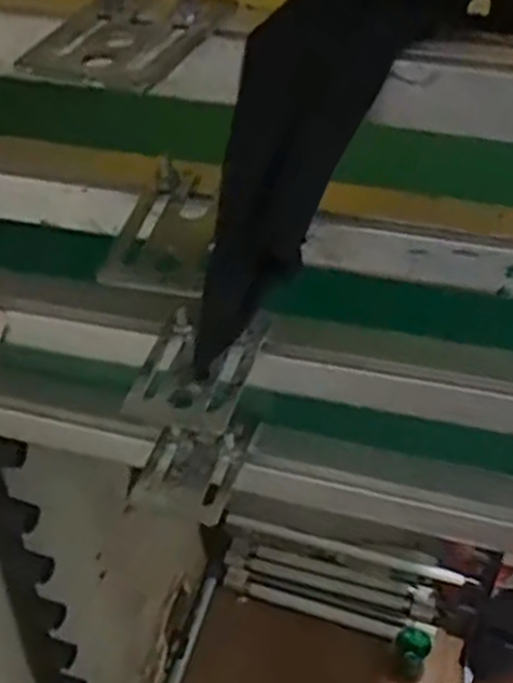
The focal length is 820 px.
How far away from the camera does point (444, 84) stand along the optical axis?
28.7 cm

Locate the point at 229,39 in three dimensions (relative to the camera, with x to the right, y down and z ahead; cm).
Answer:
(-1.0, -10.8, 30.0)

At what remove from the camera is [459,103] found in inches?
11.48

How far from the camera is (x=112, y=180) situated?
0.387 m

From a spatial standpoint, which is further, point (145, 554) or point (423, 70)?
point (145, 554)

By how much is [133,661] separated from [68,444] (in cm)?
102.9

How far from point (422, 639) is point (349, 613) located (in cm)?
15.0

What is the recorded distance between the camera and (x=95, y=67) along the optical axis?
279mm

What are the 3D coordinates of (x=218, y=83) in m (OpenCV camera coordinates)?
(-0.014, -0.094, 0.306)

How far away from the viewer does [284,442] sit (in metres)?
0.479

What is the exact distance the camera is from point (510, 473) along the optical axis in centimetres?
44.8

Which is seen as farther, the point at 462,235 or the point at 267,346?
the point at 267,346

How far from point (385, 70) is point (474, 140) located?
41 mm

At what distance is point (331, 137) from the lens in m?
0.307

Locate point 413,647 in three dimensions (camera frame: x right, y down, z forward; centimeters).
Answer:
(28.8, 56.4, 147.3)

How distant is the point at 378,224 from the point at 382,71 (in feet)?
0.236

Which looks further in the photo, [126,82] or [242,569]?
[242,569]

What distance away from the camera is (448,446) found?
448 mm

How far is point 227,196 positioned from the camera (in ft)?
1.026

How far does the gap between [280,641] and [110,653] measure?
1.152ft

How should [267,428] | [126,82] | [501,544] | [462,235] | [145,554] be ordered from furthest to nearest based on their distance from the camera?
[145,554]
[267,428]
[501,544]
[462,235]
[126,82]

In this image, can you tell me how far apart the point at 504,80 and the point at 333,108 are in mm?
61

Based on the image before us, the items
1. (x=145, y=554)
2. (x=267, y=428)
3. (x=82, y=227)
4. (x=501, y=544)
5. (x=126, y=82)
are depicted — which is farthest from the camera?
(x=145, y=554)
